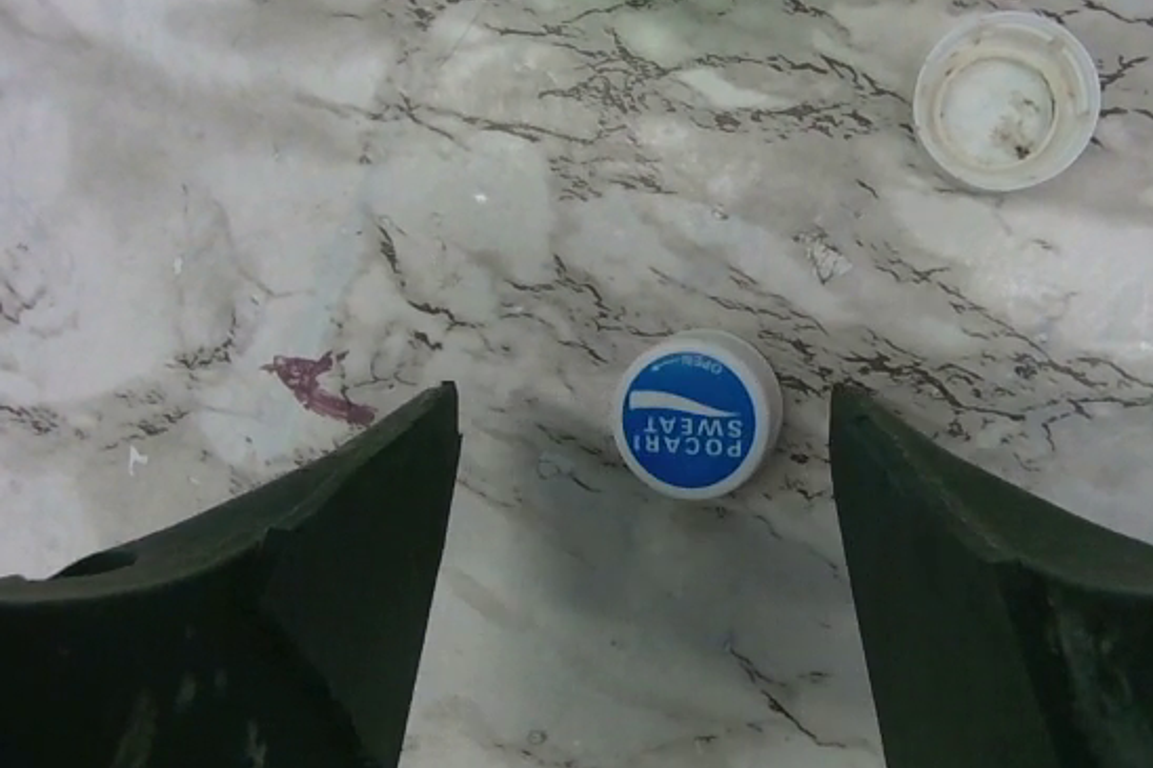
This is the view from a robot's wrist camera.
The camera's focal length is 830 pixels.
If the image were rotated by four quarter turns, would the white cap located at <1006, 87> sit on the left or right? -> right
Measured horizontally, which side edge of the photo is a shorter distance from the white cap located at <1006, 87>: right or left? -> right
